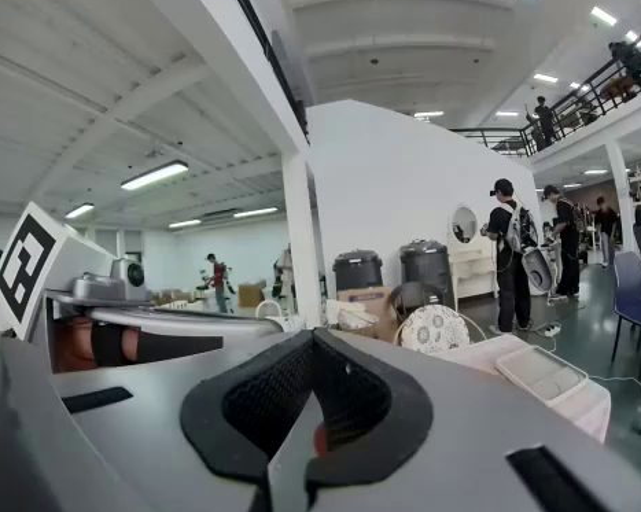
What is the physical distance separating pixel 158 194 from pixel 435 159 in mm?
4883

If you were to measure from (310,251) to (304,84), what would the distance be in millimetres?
3976

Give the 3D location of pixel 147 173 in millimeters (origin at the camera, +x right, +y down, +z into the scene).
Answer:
(-2061, -930, 1881)

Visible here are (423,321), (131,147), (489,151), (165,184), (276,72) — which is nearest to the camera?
(423,321)

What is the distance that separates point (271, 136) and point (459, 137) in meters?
2.945

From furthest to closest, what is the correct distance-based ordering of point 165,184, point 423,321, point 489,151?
1. point 165,184
2. point 489,151
3. point 423,321

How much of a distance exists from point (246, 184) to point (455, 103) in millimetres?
7003

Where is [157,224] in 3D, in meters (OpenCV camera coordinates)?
(-4.297, -0.732, 4.516)

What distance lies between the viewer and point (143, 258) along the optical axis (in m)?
4.629

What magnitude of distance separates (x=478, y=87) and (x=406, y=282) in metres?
6.362

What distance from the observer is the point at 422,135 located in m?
2.713

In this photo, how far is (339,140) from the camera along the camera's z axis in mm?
2876

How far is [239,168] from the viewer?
9.054ft

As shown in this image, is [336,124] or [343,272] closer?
[343,272]

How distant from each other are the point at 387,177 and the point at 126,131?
3237mm

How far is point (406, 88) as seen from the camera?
457.7cm

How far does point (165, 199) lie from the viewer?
3.279 meters

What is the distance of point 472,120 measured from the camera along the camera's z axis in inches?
197.51

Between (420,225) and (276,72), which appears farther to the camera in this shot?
(420,225)

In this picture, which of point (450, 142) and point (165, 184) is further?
point (165, 184)

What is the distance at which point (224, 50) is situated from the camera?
0.705 m

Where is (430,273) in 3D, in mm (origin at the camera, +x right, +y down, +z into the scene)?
(1220, 217, 2184)

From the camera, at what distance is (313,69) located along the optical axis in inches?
146.01
